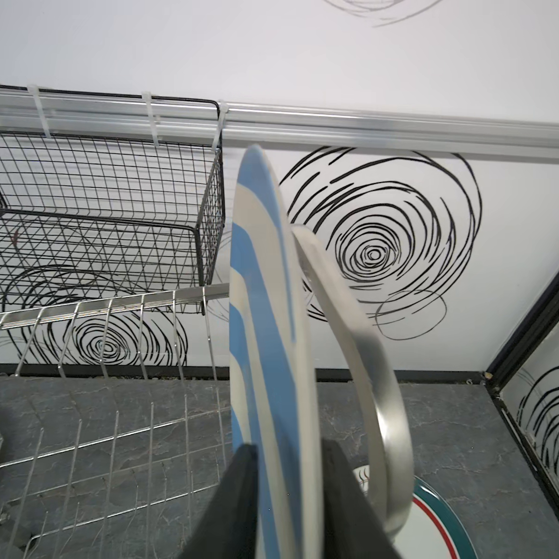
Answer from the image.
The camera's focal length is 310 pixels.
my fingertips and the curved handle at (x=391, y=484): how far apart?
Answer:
40 millimeters
